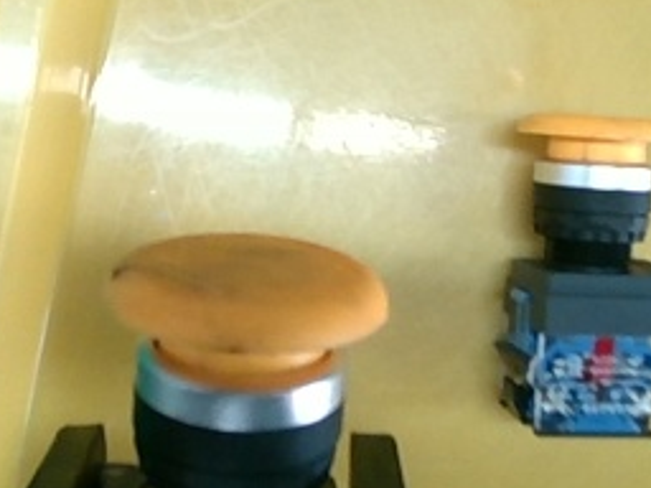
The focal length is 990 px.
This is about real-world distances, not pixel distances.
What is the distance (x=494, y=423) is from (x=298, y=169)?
85mm

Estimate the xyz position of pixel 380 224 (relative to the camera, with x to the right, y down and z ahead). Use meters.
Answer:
(0.014, -0.006, 0.260)

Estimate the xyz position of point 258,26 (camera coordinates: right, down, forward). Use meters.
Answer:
(-0.018, -0.057, 0.252)

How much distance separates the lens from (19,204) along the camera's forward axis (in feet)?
0.741

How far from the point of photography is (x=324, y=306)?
138 mm

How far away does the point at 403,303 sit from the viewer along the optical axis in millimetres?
262

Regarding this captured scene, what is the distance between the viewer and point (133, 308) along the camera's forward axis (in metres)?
0.139

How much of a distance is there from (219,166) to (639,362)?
11.4cm

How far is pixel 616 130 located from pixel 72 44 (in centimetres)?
13.4

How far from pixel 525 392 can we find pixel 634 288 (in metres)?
0.037

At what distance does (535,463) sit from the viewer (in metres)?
0.271

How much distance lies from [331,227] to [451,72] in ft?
0.171

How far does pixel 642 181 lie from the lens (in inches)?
9.53

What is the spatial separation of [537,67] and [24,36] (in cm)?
13.4

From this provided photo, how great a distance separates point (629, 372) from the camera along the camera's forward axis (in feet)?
0.799

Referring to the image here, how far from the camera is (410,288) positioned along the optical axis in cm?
26.2

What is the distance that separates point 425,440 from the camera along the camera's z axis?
266 millimetres

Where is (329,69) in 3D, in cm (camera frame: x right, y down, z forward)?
(0.1, -4.6, 25.5)
